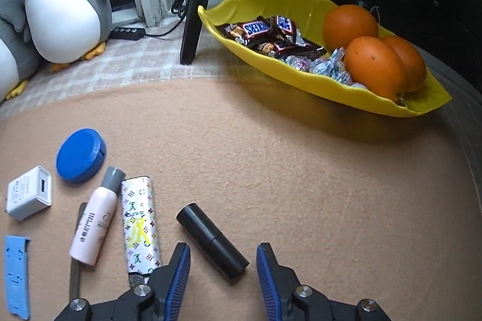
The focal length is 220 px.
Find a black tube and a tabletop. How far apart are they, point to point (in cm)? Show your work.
Black tube: at (212, 240), depth ≈ 13.0 cm
Tabletop: at (293, 176), depth ≈ 16.1 cm
Gap across the image ≈ 7.2 cm
Depth gap = 16.1 - 13.0 = 3.1 cm
Total distance = √(gap across the image² + depth gap²) = √(7.2² + 3.1²) = 7.8 cm
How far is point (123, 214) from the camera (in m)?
0.142
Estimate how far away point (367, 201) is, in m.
0.152
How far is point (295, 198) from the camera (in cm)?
15.5
